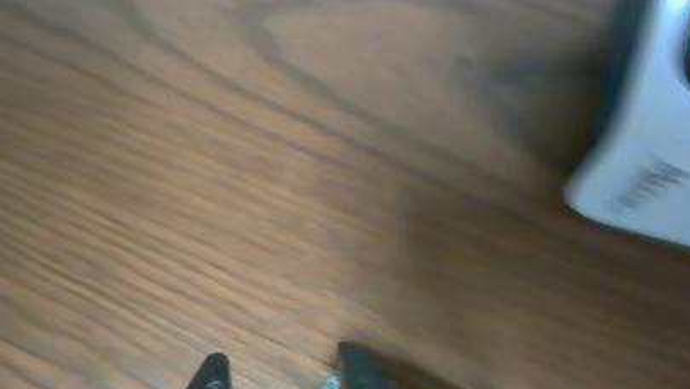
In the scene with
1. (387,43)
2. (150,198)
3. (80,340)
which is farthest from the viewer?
(387,43)

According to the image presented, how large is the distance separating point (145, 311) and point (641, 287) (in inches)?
7.70

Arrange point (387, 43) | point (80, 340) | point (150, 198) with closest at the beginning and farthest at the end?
point (80, 340) → point (150, 198) → point (387, 43)

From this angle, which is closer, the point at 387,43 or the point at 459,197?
the point at 459,197

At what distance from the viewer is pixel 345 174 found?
24.1 cm

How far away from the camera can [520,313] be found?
0.735ft

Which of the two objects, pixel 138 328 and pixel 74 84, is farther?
pixel 74 84

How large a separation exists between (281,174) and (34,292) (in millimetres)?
119

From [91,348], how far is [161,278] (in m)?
0.040

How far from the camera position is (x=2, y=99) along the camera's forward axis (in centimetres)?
25.2

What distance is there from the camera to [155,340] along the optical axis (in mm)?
217

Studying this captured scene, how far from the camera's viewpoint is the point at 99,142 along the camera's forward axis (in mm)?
245

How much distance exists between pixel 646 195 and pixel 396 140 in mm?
94

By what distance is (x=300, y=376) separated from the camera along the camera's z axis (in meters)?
0.215

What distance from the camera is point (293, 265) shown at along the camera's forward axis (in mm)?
228

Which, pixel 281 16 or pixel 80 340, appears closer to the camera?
pixel 80 340

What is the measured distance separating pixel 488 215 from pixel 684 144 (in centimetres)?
7.2

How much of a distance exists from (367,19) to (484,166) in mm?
89

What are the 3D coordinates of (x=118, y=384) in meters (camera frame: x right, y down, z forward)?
(-0.091, 0.077, 0.212)

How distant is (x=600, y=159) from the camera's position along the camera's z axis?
0.653 ft

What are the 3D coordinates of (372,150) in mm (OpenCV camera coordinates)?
(11, -19, 245)

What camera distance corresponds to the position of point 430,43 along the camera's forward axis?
26.2 cm

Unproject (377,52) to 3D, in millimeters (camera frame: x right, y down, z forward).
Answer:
(14, -66, 261)
